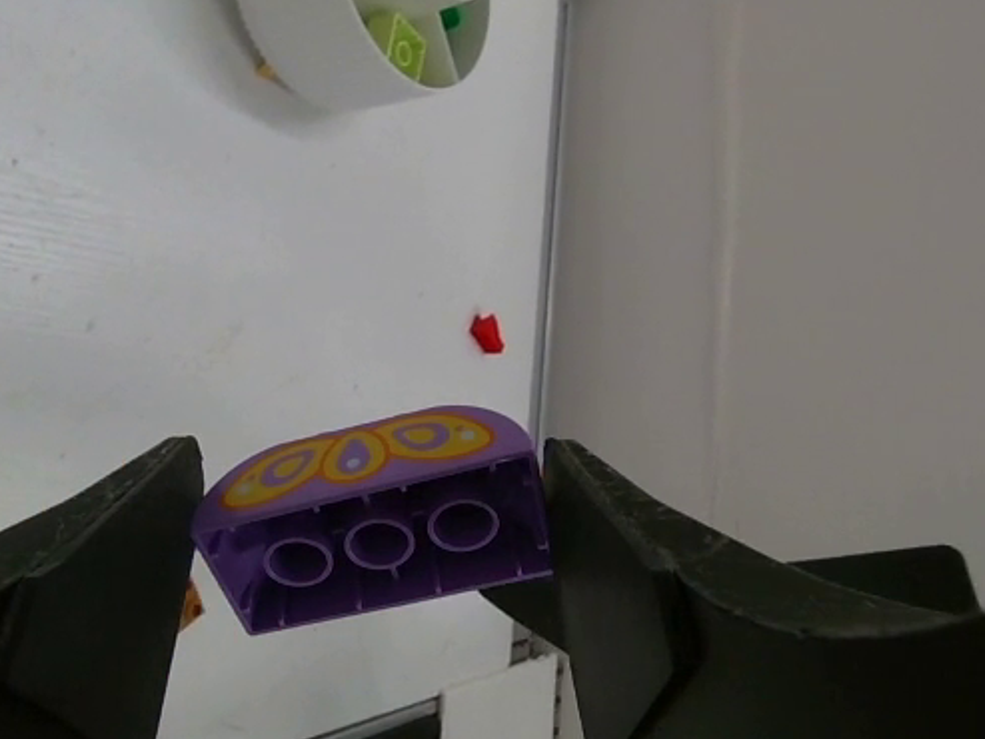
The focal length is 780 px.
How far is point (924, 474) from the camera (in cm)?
60.5
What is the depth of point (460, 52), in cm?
48.9
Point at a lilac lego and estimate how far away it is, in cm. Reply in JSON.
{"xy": [414, 508], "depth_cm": 14.3}
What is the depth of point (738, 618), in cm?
6.4
